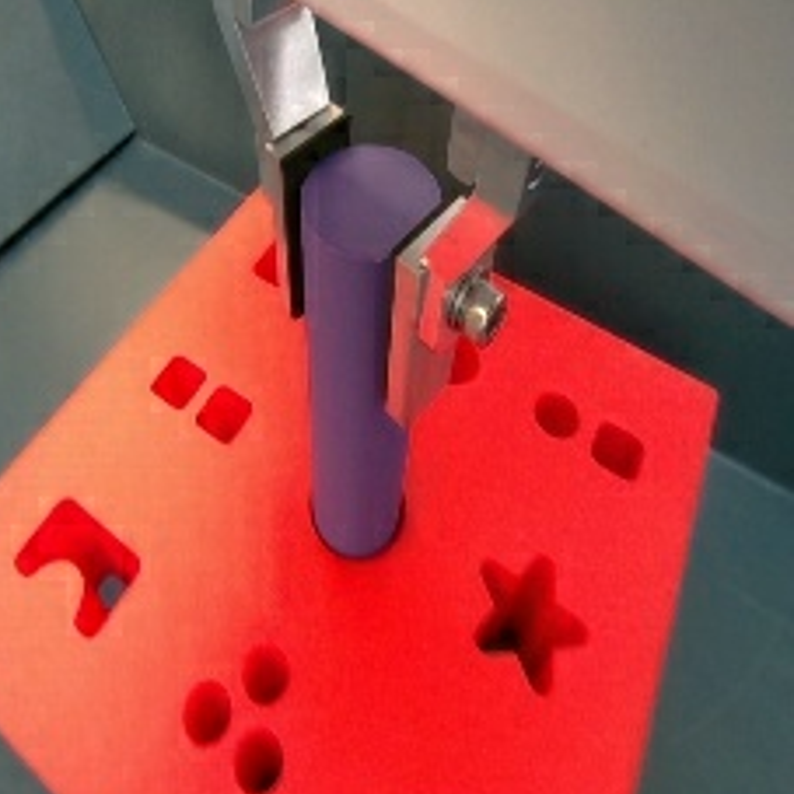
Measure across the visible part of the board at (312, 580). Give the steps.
Real size ≈ 23.6 cm
Endpoints: (6, 472), (652, 702)
Apparent size = √((652 - 6)² + (702 - 472)²) = 686 px
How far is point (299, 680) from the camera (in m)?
0.17
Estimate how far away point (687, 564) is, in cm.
24.6
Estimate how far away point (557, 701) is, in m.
0.17
